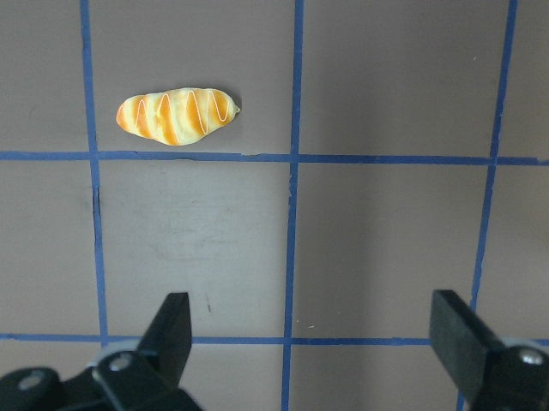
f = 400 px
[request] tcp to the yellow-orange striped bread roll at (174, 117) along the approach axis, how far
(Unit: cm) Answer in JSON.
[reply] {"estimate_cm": 29.4}
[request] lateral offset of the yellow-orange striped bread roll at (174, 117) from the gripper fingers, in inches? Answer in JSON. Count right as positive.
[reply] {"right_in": -5.3}
